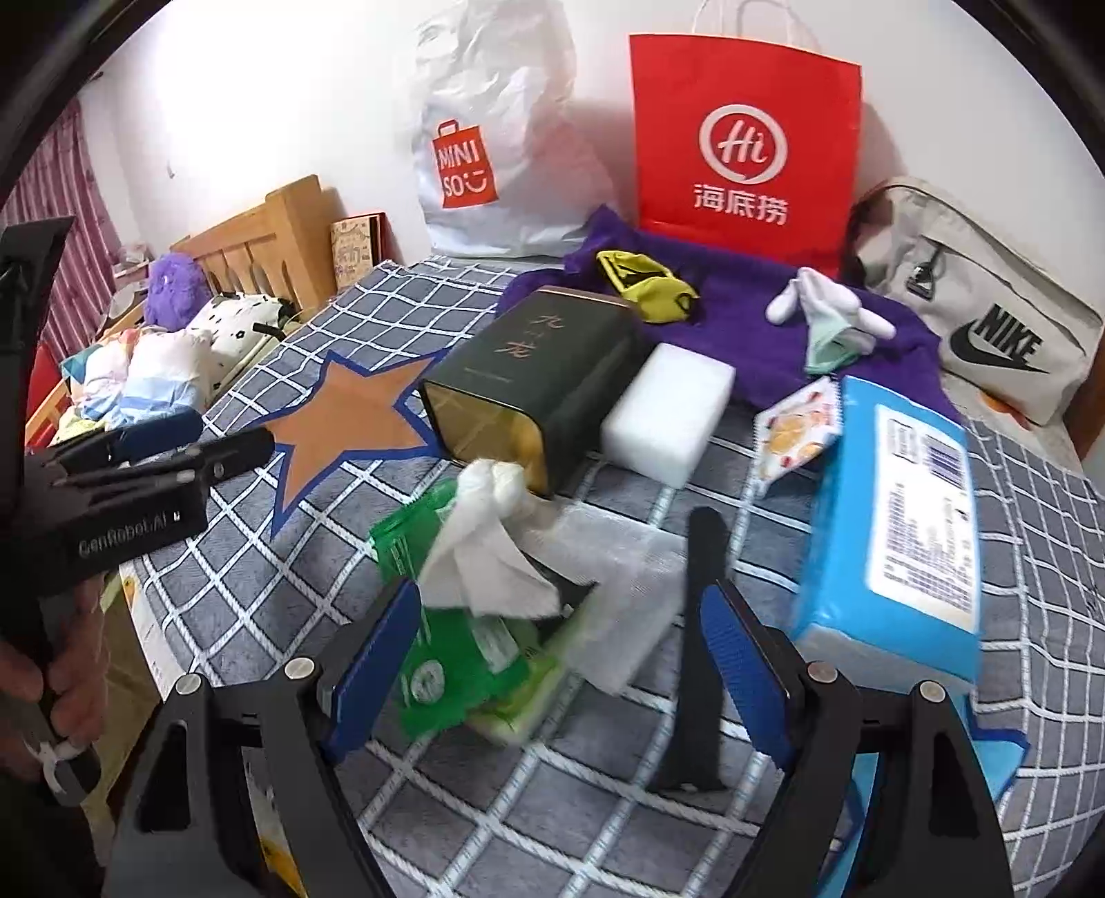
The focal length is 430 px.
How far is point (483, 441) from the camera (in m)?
0.219
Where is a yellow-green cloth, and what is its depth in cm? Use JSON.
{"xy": [649, 283], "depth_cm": 31.5}
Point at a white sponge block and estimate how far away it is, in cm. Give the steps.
Pixel: (666, 408)
Edge pixels: (625, 391), (711, 434)
Span in the image = √((711 - 625)² + (434 - 391)²) = 96 px
Real span ≈ 5.3 cm
Depth = focal length × real span / span in the image = 430 × 5.3 / 96 = 23.7 cm
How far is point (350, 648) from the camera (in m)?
0.074
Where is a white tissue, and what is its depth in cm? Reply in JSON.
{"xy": [483, 552], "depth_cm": 16.7}
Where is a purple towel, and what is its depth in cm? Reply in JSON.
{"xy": [746, 304], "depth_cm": 35.7}
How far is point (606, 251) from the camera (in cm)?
37.7
